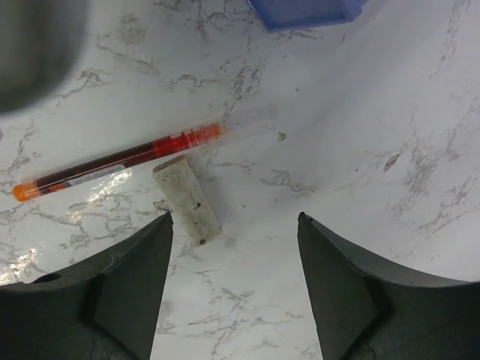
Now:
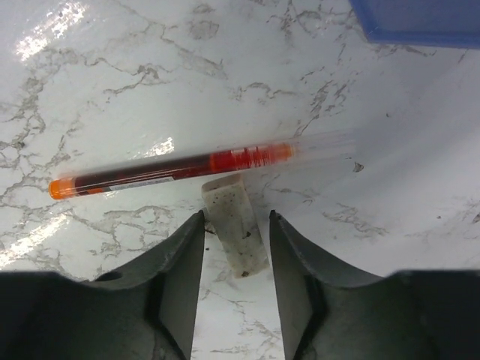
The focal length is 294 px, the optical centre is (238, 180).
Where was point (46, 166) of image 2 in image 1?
[9, 171]
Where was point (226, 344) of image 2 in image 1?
[200, 315]
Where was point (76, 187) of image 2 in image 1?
[39, 187]
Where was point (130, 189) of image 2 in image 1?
[90, 181]
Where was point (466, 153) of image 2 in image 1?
[365, 113]
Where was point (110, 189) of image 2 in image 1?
[70, 184]
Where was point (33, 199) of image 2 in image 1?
[0, 204]
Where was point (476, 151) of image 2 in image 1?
[372, 111]
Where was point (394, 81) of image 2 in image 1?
[296, 61]
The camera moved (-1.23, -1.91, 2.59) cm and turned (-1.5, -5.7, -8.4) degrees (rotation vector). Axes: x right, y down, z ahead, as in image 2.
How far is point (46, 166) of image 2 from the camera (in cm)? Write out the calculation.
Match in image 1: (9, 171)
Lens distortion: small
Corrected for the turn = (9, 171) rotated by (1.5, 5.7, 8.4) degrees = (56, 135)
Shift in y = 135 - 166 = -31 px
Pixels from centre = 135 - 180 = -45 px
Depth = (focal length * move down - pixels from centre * move ahead) / shift = (294 * (-1.91) - (-45) * 2.59) / (-31) = (-561.54 - (-116.55)) / (-31) = -444.99 / (-31) = 14.4 cm
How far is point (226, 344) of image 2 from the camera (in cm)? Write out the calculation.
Match in image 1: (200, 315)
Lens distortion: small
Corrected for the turn = (200, 315) rotated by (1.5, 5.7, 8.4) degrees = (211, 300)
Shift in y = 300 - 344 = -44 px
Pixels from centre = 300 - 180 = 120 px
Depth = (focal length * move down - pixels from centre * move ahead) / shift = (294 * (-1.91) - 120 * 2.59) / (-44) = (-561.54 - 310.8) / (-44) = -872.34 / (-44) = 19.8 cm
